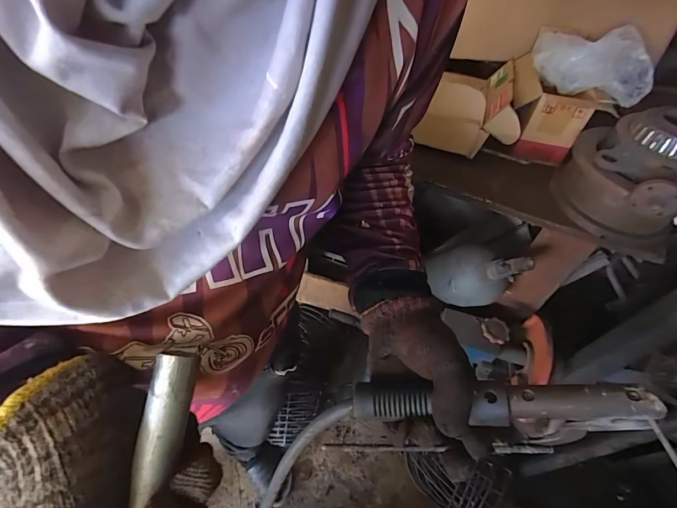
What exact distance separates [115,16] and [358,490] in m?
1.20

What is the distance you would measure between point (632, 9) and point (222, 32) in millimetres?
815

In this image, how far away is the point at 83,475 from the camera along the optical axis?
0.17 meters

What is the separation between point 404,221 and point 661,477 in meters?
1.25

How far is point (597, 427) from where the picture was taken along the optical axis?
0.925 ft

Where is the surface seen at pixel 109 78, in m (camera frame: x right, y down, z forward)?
(-0.085, -0.065, 0.135)

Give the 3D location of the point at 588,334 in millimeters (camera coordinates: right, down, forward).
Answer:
(633, 204, 918)

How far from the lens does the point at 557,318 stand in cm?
107.7

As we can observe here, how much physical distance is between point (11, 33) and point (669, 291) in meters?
0.91

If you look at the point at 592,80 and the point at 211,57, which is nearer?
the point at 211,57

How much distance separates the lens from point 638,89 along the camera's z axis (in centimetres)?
64.7

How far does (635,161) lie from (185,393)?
718 mm

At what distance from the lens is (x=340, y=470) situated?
3.514 ft

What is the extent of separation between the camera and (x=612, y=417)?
0.28 metres

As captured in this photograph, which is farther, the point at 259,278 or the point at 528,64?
the point at 528,64

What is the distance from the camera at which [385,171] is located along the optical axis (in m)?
0.38

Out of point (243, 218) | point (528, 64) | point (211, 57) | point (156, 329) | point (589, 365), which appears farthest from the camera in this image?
point (589, 365)

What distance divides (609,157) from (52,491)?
0.77 meters

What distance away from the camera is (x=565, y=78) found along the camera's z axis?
70.9cm

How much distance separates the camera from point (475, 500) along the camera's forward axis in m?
0.94

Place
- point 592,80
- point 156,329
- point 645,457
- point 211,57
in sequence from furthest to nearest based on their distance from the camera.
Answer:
point 645,457, point 592,80, point 156,329, point 211,57

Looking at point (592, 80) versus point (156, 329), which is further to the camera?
point (592, 80)

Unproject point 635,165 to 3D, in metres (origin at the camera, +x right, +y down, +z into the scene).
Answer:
(0.476, -0.143, 0.578)
